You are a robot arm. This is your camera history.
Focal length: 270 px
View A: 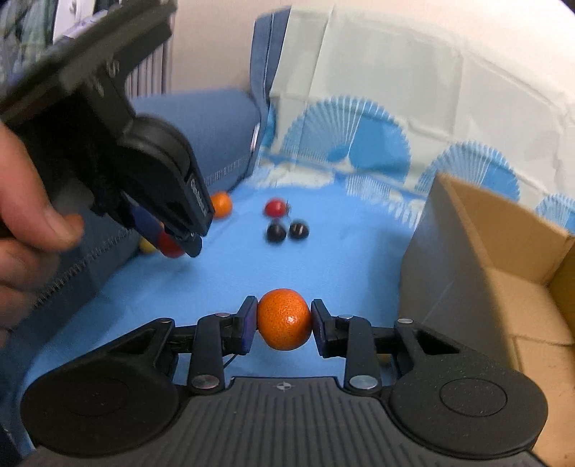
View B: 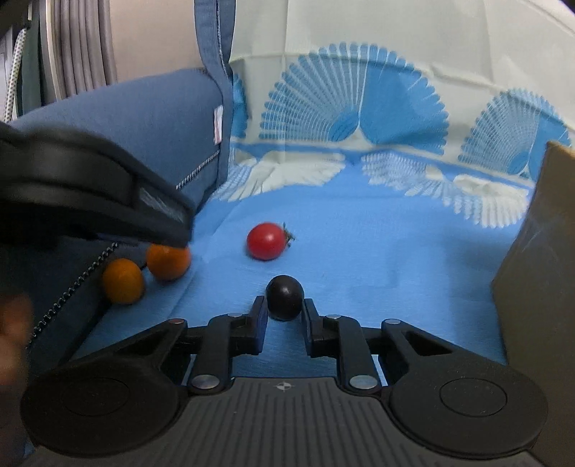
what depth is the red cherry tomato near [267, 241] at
The distance from the camera to the red cherry tomato near [267, 241] comes out to 213 mm.
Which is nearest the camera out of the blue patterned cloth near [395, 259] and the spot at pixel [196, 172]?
Of the two, the blue patterned cloth near [395, 259] and the spot at pixel [196, 172], the one nearest the camera is the blue patterned cloth near [395, 259].
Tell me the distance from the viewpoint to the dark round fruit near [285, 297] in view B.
The dark round fruit near [285, 297] in view B sits 137 mm from the camera.
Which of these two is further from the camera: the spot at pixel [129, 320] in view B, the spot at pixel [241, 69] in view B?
Ranking the spot at pixel [129, 320] in view B and the spot at pixel [241, 69] in view B by depth, the farther comes out as the spot at pixel [241, 69] in view B.
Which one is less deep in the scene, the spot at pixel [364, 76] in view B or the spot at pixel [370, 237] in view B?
Between the spot at pixel [364, 76] in view B and the spot at pixel [370, 237] in view B, the lens is nearest to the spot at pixel [370, 237] in view B.
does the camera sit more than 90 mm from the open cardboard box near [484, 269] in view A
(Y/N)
Y
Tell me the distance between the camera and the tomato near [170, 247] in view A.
Seen from the camera, the tomato near [170, 247] in view A lies at a depth of 214 mm.
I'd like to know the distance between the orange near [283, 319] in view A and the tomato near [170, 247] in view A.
The distance from the orange near [283, 319] in view A to the tomato near [170, 247] in view A is 136 mm.
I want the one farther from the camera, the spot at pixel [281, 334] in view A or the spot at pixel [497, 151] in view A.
As for the spot at pixel [281, 334] in view A and the spot at pixel [497, 151] in view A, the farther away is the spot at pixel [497, 151] in view A.
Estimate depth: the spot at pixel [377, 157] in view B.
Measured from the camera, the spot at pixel [377, 157] in view B is 361 mm away.
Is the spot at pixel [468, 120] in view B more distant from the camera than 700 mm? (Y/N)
N
